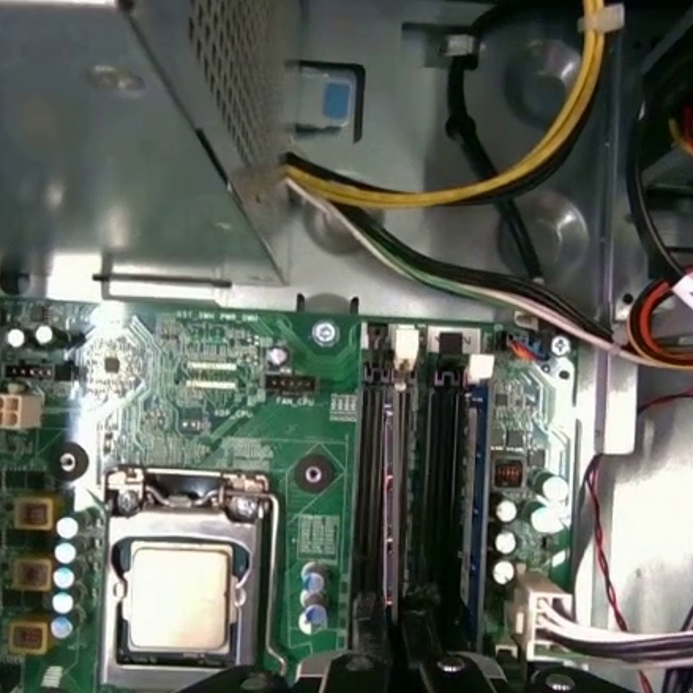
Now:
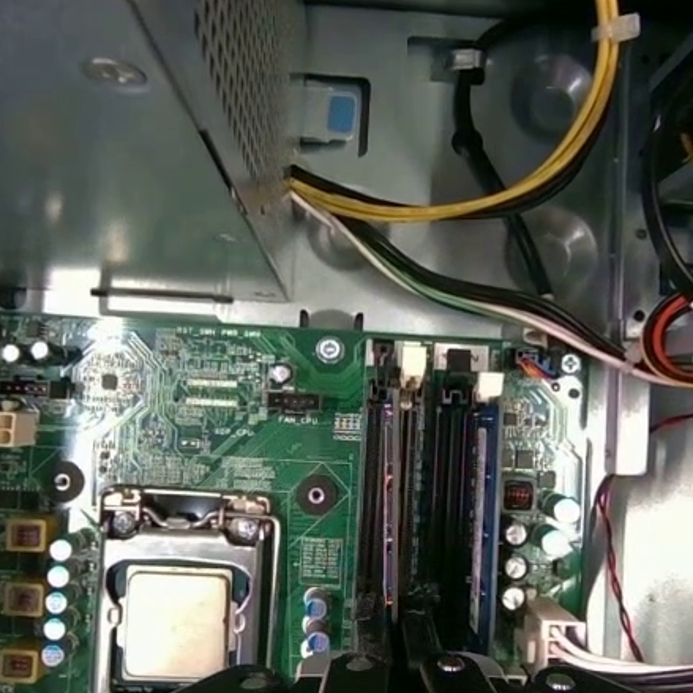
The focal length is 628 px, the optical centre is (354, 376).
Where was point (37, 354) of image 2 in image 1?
[41, 338]
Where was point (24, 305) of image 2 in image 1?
[27, 290]
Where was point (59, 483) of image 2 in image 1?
[64, 463]
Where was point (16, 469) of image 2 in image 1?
[22, 450]
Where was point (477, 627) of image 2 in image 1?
[467, 600]
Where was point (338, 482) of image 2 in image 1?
[334, 461]
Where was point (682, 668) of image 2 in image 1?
[661, 636]
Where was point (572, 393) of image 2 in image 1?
[562, 375]
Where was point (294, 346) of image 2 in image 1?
[291, 329]
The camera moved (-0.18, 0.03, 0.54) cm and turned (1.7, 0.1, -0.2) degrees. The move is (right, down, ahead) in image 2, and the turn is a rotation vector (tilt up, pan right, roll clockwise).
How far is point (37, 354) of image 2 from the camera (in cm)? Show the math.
Same point in image 1: (41, 338)
Lens distortion: small
With the camera's turn undone = (41, 338) rotated by (-1.7, -0.1, 0.2) degrees = (40, 356)
Parallax in x = 40 - 37 = 3 px, too small to triangulate
Estimated depth ≈ 17.6 cm
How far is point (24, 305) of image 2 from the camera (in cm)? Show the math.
Same point in image 1: (27, 290)
Lens distortion: small
With the camera's turn undone = (27, 290) rotated by (-1.7, -0.1, 0.2) degrees = (27, 308)
Parallax in x = 27 - 24 = 3 px, too small to triangulate
Estimated depth ≈ 19.5 cm
